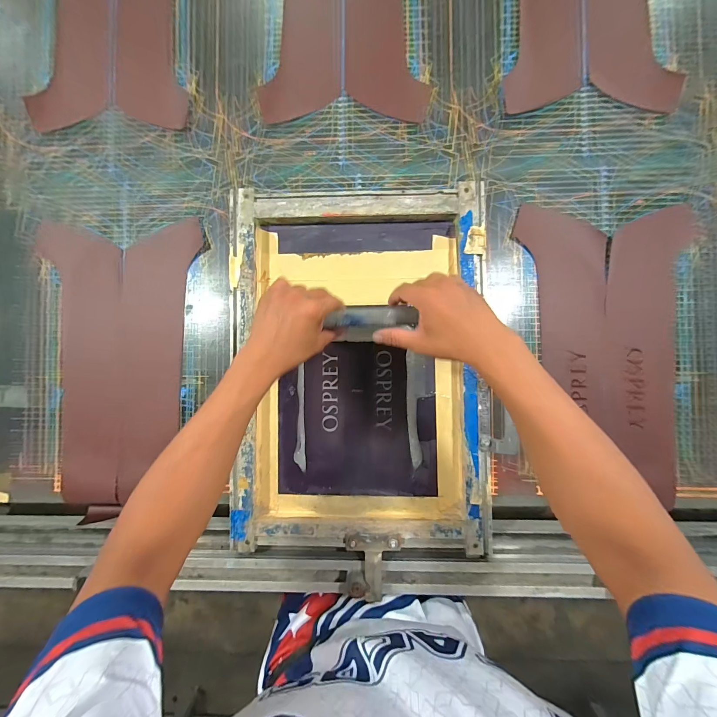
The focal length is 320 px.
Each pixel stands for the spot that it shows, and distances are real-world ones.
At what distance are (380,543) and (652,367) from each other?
19.43 inches

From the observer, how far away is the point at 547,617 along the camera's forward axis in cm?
122.1

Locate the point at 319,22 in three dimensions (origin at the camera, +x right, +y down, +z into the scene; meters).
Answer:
(-0.067, -0.574, 0.545)

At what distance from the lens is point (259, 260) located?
520 millimetres

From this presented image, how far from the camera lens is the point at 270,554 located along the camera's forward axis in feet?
1.631

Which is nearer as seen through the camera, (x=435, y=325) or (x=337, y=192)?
(x=435, y=325)

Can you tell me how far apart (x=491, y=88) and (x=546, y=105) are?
0.297 feet

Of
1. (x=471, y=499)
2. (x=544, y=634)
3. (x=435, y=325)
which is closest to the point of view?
(x=435, y=325)

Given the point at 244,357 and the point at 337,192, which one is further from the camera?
the point at 337,192

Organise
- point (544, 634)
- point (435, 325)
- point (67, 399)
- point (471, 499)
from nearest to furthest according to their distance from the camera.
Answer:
point (435, 325) → point (471, 499) → point (67, 399) → point (544, 634)

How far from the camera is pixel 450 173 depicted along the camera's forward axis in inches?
20.37

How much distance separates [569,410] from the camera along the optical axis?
0.281 metres

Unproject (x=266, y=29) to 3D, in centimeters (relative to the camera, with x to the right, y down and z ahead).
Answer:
(-15.9, -56.9, 55.1)

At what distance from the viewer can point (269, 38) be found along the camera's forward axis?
55.0 cm

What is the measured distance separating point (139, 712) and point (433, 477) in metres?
0.396

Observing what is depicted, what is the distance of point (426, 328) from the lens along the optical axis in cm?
34.2

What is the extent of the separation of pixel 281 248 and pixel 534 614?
1.610m

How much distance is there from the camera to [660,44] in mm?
510

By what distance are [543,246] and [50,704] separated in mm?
671

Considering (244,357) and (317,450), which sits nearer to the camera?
(244,357)

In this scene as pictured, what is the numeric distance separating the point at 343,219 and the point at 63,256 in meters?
0.478

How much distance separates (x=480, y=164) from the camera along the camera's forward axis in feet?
1.694

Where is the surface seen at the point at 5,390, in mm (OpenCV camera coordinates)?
(-586, 54, 528)
